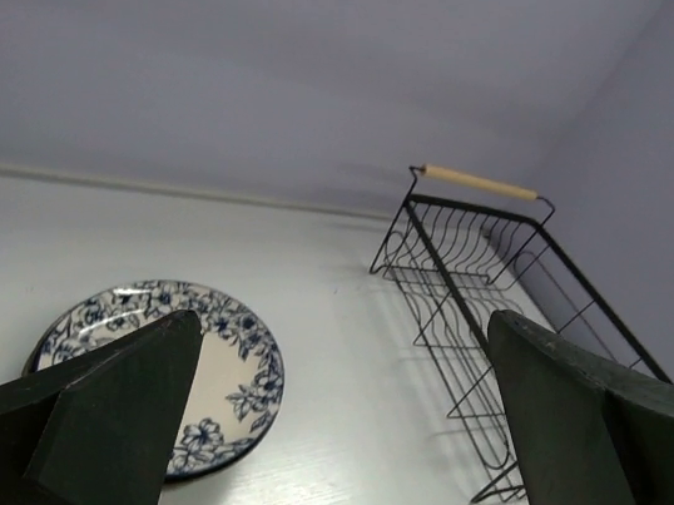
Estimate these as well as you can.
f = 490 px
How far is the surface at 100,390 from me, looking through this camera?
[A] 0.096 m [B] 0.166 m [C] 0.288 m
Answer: A
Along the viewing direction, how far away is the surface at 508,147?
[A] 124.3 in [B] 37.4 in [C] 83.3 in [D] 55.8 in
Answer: B
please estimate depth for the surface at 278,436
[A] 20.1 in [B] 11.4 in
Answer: A
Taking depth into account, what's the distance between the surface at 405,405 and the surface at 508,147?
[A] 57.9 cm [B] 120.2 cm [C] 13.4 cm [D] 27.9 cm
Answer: A
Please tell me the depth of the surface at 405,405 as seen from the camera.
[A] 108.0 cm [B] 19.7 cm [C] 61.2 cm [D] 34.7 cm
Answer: C
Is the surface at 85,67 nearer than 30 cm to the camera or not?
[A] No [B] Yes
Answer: A
